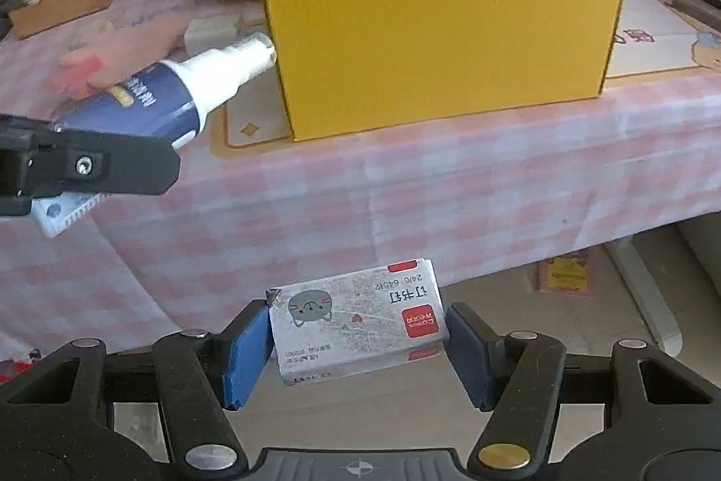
Query: How long is the small staple box seen at (381, 316) in reality? Answer in centimetres. Number only.
Result: 4.8
Query: Please estimate how far the yellow box seen at (445, 3) lies from the small staple box seen at (381, 316). Answer in centimetres. Number only.
Result: 21.5
Query: How far off is the small staple box seen at (381, 316) from whoever took this picture? Answer in centimetres. Number only.
Result: 13.7
